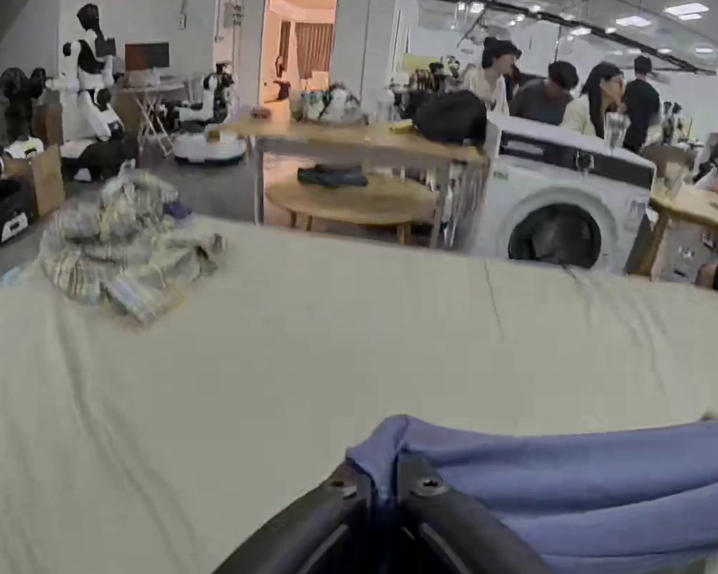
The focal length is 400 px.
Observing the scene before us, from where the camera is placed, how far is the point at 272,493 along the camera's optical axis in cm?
36.3

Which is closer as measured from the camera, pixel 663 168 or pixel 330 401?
pixel 330 401

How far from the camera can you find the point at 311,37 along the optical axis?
18.286 ft

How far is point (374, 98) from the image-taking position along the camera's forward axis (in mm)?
5526

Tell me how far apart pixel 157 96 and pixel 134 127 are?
42.1 centimetres

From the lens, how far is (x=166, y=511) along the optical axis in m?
0.324

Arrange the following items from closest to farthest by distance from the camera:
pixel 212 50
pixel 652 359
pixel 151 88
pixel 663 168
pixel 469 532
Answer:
pixel 469 532, pixel 652 359, pixel 663 168, pixel 151 88, pixel 212 50

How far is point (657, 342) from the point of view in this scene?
0.655m

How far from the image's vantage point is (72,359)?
0.473 metres

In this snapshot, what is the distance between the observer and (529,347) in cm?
62.1

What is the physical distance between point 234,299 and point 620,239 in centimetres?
127.3

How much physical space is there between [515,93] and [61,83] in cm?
359.7

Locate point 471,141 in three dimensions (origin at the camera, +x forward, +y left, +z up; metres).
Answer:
(1.357, -0.402, 0.528)

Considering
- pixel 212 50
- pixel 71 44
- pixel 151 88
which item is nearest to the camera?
pixel 71 44

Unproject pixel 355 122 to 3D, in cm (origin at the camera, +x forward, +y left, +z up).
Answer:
(148.2, 1.6, 64.0)

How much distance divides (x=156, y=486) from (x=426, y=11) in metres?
8.226

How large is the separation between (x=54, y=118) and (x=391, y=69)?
184.27 inches

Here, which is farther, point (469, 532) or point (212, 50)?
point (212, 50)

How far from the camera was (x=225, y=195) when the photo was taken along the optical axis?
9.514 ft

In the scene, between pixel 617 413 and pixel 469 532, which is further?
pixel 617 413

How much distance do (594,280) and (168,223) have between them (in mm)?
973

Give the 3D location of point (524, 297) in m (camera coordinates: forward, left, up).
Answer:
(0.772, -0.334, -0.022)

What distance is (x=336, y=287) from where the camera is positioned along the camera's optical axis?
73.6cm
